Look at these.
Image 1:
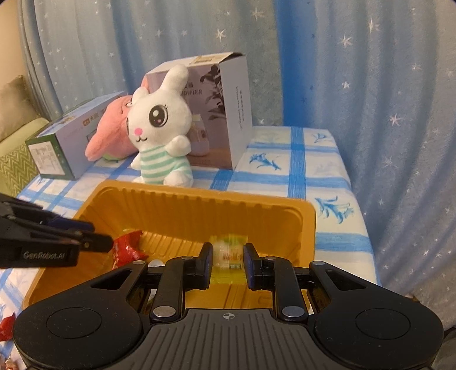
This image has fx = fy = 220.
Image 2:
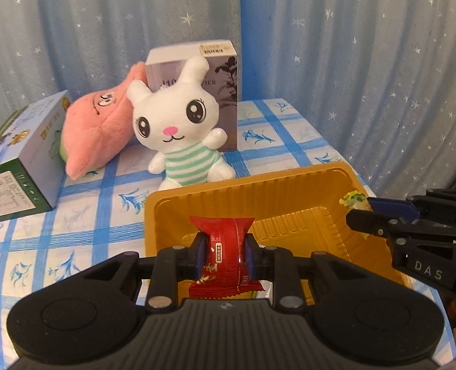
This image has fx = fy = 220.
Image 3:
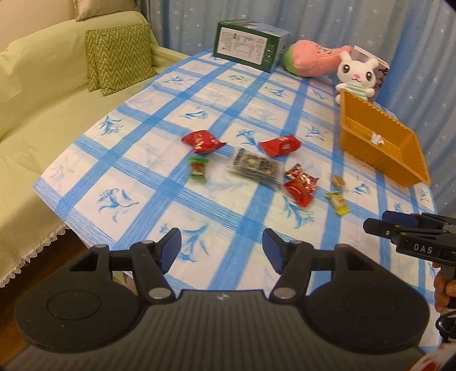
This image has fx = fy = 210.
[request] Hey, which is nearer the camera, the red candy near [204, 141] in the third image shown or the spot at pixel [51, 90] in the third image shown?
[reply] The red candy near [204, 141] in the third image shown.
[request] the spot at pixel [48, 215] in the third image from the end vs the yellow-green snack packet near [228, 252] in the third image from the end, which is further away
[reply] The spot at pixel [48, 215] in the third image from the end.
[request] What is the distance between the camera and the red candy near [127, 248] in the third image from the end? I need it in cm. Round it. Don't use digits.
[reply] Twenty-three centimetres.
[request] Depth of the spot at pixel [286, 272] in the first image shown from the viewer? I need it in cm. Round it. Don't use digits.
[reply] Eight centimetres.
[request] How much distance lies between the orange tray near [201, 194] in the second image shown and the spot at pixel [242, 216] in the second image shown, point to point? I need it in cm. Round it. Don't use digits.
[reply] Seven centimetres.
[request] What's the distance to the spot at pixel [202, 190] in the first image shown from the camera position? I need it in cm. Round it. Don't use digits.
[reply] Twenty-three centimetres.
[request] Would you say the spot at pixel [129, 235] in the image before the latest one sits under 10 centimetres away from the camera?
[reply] No.
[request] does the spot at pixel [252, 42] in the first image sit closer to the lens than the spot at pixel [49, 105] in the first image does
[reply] Yes.
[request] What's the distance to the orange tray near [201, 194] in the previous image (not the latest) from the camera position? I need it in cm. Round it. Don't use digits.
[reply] Twenty-six centimetres.
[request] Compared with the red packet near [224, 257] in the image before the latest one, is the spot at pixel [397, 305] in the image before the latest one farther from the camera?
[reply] No.
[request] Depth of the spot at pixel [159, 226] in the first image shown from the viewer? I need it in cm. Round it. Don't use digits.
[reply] Twenty-seven centimetres.
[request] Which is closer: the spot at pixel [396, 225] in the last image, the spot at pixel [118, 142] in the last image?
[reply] The spot at pixel [396, 225] in the last image.
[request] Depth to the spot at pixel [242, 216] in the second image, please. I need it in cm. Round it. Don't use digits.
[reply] Twenty-nine centimetres.
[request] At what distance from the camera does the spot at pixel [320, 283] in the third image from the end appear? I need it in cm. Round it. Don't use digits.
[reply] Seven centimetres.
